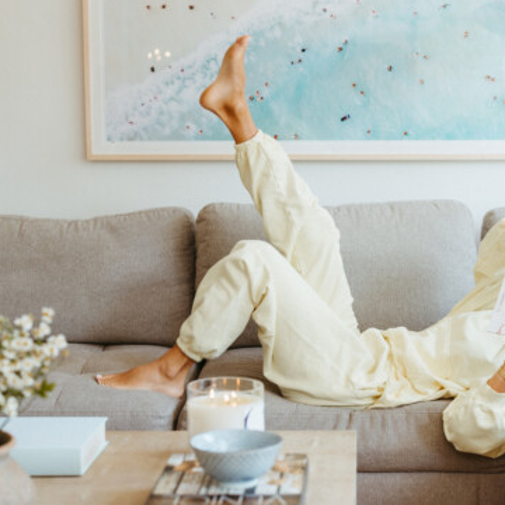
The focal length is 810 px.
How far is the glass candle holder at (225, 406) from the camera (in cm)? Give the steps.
Opposite edges: (185, 406), (264, 406)
Real size ≈ 12.7 cm
Size in pixels = 264 − 185 = 79 px
Depth = focal length × real size ÷ size in pixels = 810 × 12.7 ÷ 79 = 130.2 cm
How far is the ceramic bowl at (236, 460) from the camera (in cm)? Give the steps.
Opposite edges: (189, 443), (282, 443)
Real size ≈ 13.1 cm
Size in pixels = 282 − 189 = 93 px
Depth = focal length × real size ÷ size in pixels = 810 × 13.1 ÷ 93 = 114.1 cm
